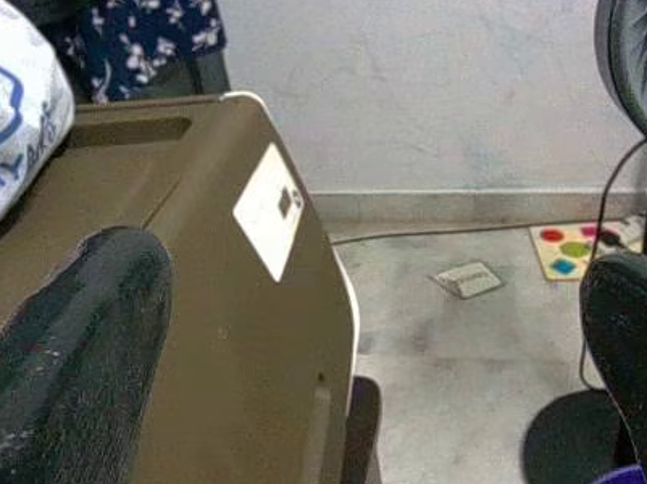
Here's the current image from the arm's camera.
Operator: What distance is the surface at (x=496, y=399) from the camera at? Measure in m. Roughly is fine.
Robot: 1.08 m
Operator: For my depth test, please say which of the surface at (x=173, y=173) and the surface at (x=212, y=341) is the farther object.
Robot: the surface at (x=173, y=173)
Operator: Give me the depth of the surface at (x=347, y=396). Measure in m. Roughly is fine.
Robot: 0.44 m
Operator: Which has the larger distance to the camera, the surface at (x=321, y=320) or the surface at (x=460, y=287)?
Robot: the surface at (x=460, y=287)
Operator: Could you estimate how far the surface at (x=149, y=133) is from the camera? Measure in m. Roughly is fine.
Robot: 0.42 m
